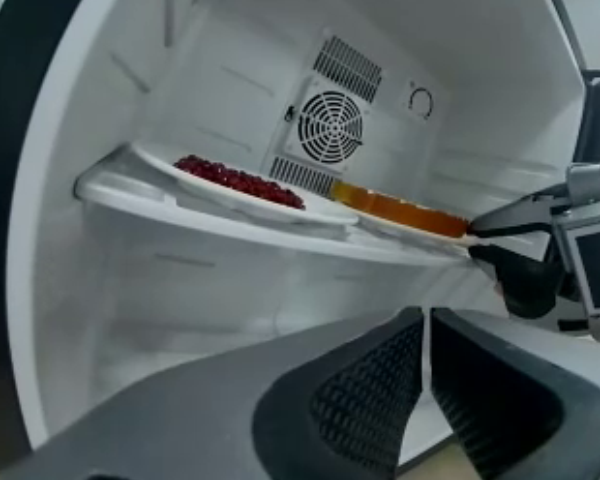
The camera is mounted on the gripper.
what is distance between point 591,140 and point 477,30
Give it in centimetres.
19.1 cm.
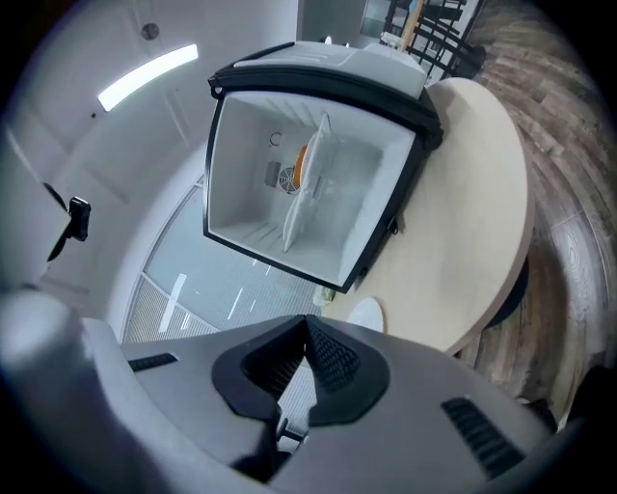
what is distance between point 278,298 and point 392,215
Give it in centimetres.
100.2 cm.
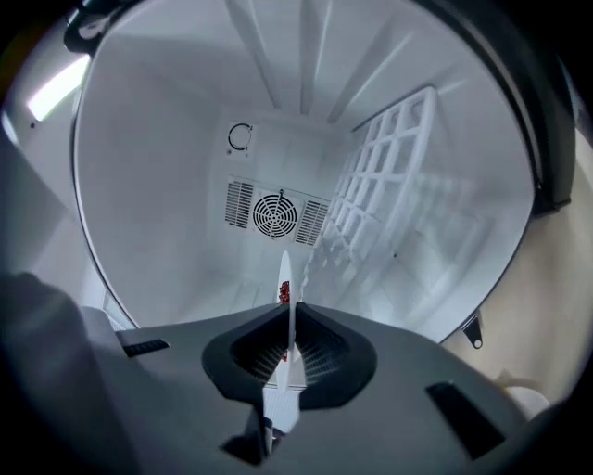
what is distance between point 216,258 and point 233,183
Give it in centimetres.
17.8 cm.
